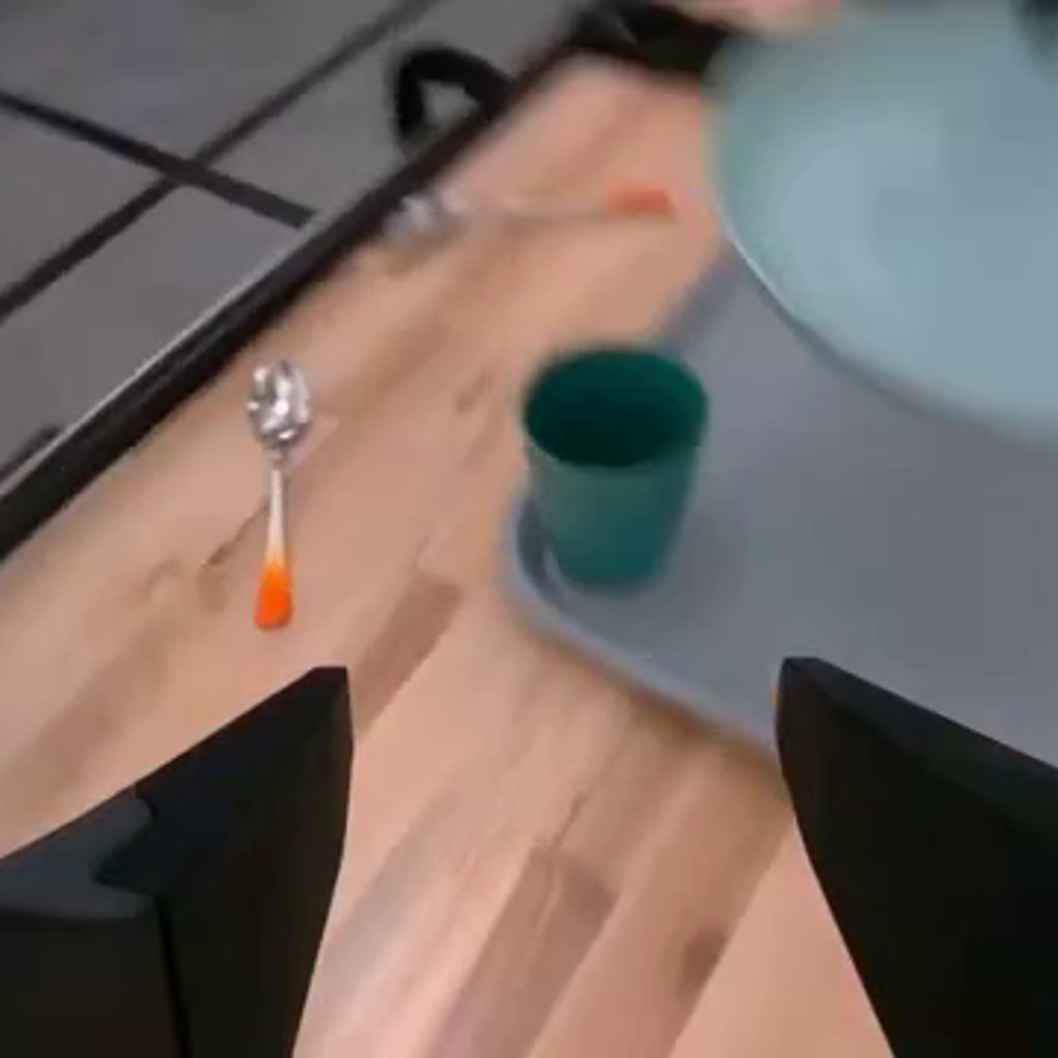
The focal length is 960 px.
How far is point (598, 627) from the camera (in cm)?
45.0
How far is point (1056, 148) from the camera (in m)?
0.394
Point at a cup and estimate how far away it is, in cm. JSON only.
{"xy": [612, 398], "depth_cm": 42.1}
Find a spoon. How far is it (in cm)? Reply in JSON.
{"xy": [277, 386], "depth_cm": 54.3}
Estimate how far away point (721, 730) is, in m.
0.417
